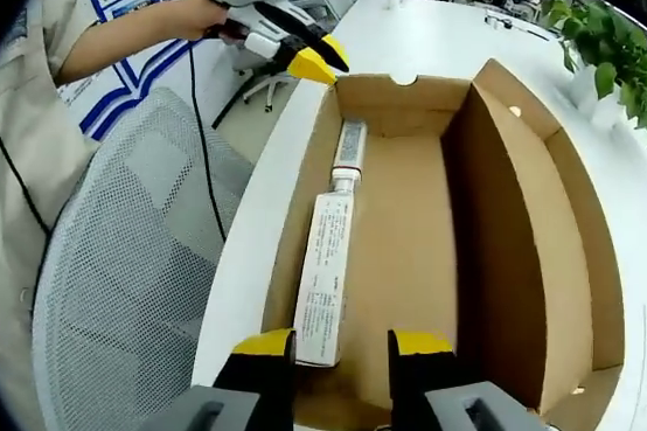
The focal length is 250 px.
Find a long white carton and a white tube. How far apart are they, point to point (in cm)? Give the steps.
Long white carton: pixel (326, 265), depth ≈ 15.3 cm
White tube: pixel (348, 152), depth ≈ 24.5 cm
Gap in the image plane ≈ 10.1 cm
Depth gap = 24.5 - 15.3 = 9.2 cm
Total distance = √(gap in the image plane² + depth gap²) = √(10.1² + 9.2²) = 13.7 cm
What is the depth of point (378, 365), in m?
0.172
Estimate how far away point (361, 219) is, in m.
0.241
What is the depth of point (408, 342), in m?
0.086
